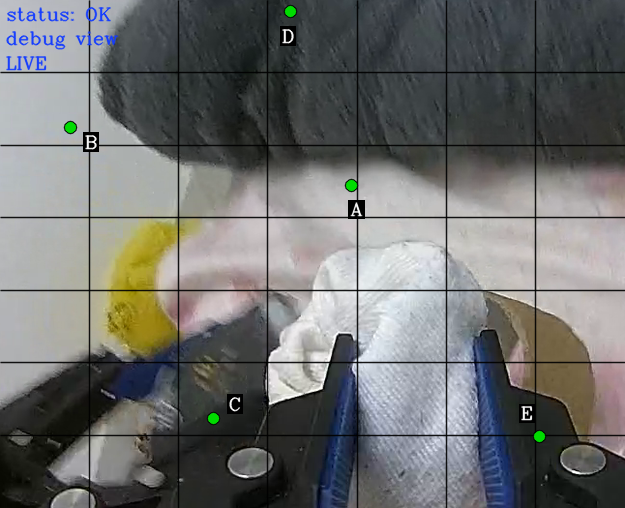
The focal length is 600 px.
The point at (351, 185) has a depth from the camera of 12 inches.
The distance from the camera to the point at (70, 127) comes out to 52 inches.
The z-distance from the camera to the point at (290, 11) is 11 inches.
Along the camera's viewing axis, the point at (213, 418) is 8 inches out.
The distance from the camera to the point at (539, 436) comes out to 3 inches.
